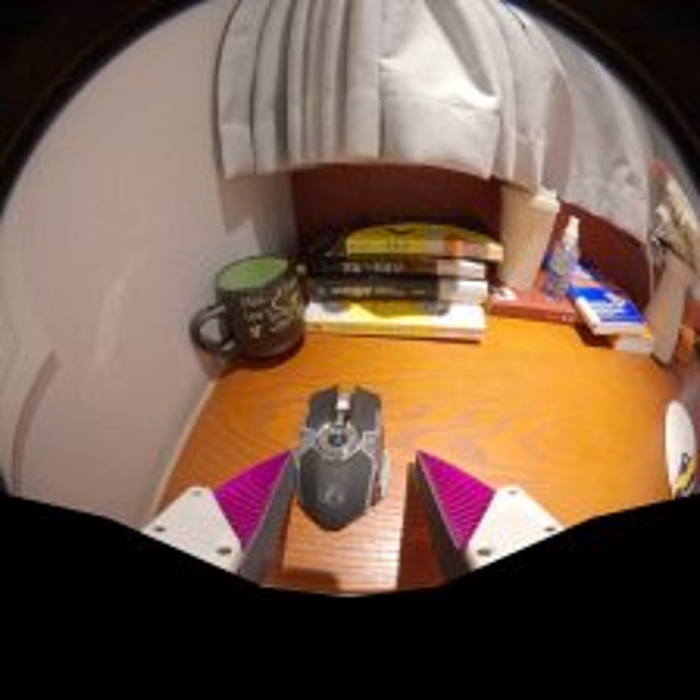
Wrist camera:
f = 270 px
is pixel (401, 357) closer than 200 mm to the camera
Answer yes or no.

No

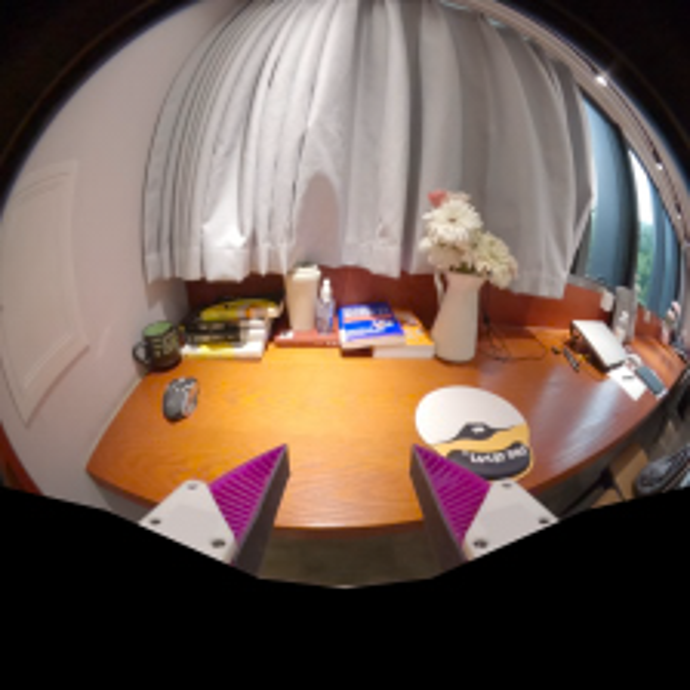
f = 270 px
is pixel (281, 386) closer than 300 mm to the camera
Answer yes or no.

No

